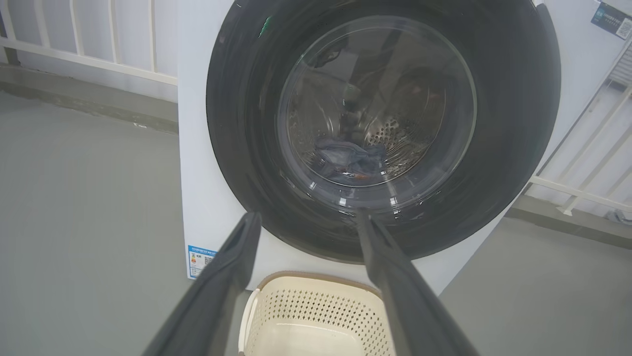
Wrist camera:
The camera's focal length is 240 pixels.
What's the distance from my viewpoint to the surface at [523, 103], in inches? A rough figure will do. roughly 11 inches
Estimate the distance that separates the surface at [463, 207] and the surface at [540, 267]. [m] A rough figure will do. roughly 0.91 meters
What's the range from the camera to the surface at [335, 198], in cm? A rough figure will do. roughly 42 centimeters
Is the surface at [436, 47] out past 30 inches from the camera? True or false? false
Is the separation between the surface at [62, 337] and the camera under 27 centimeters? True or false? false
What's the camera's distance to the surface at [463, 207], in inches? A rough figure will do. roughly 15 inches
